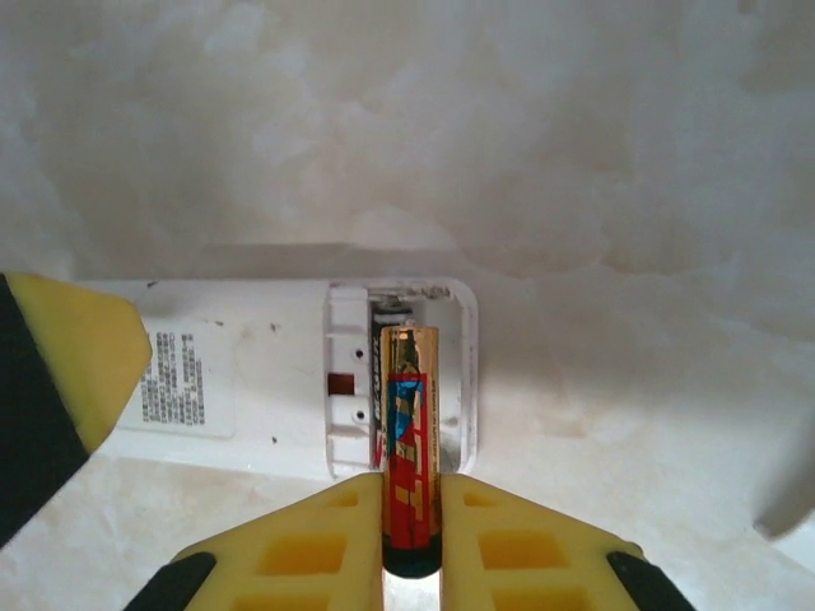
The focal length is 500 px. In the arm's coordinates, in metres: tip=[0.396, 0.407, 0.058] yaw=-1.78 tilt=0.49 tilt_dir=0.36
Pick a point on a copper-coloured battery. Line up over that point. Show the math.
Copper-coloured battery: at (410, 395)
Going straight down, the gripper lands at: (411, 500)
Offset right in the image ≈ 0.003 m
Offset up in the image ≈ 0.022 m
Image right, in the arm's axes = (cos(yaw), sin(yaw)) = (cos(-1.78), sin(-1.78)) = (-0.208, -0.978)
Image up, in the arm's axes = (-sin(yaw), cos(yaw)) = (0.978, -0.208)
Move = offset right × image right + offset up × image up = 0.003 × (-0.208, -0.978) + 0.022 × (0.978, -0.208) = (0.021, -0.008) m
Goal = tip + move = (0.396, 0.407) + (0.021, -0.008) = (0.417, 0.399) m
Length of the move = √(0.021² + (-0.008)²) = 0.022 m
Lined up already (within 0.02 m)? 0.022 ≥ 0.02, so no
